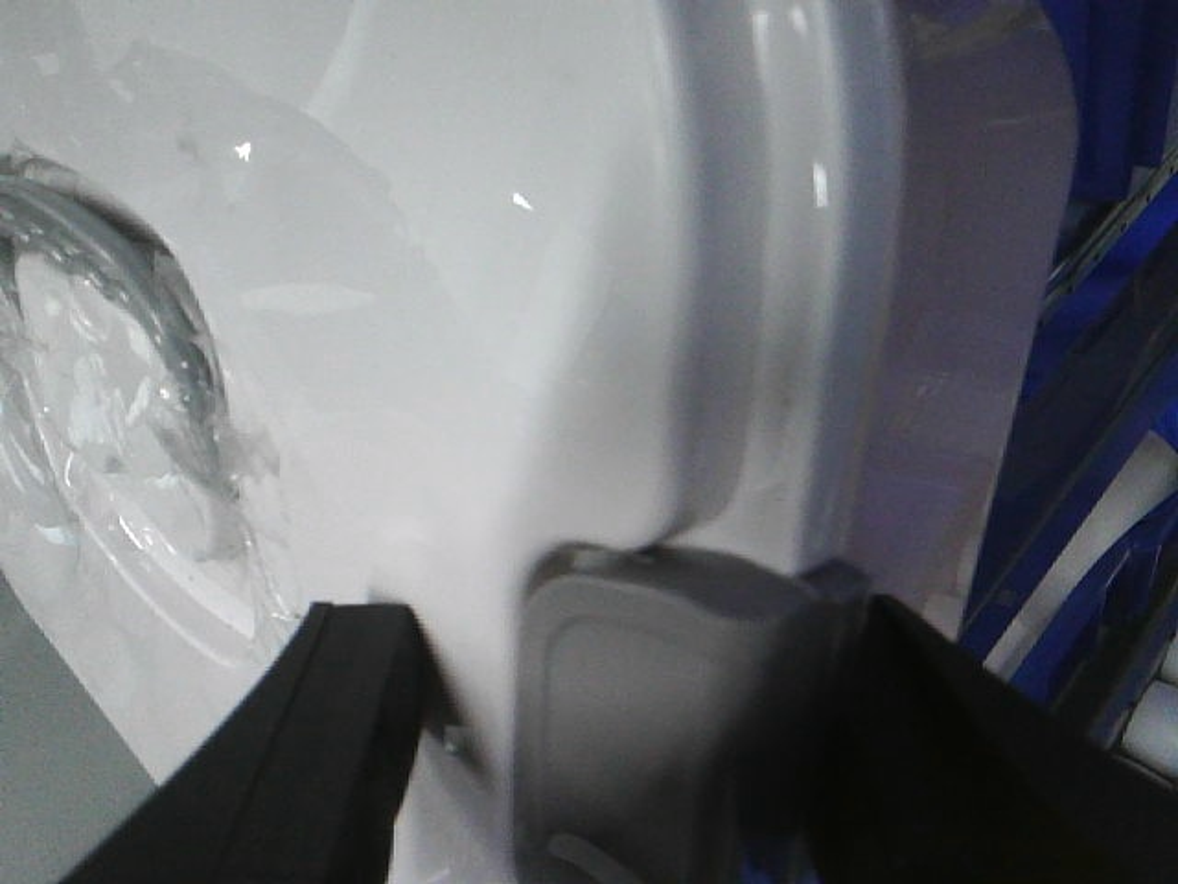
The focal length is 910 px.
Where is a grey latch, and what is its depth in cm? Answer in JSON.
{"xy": [676, 671], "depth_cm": 7.8}
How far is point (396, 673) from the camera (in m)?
0.09
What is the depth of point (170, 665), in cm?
18.8
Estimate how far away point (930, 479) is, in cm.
11.2
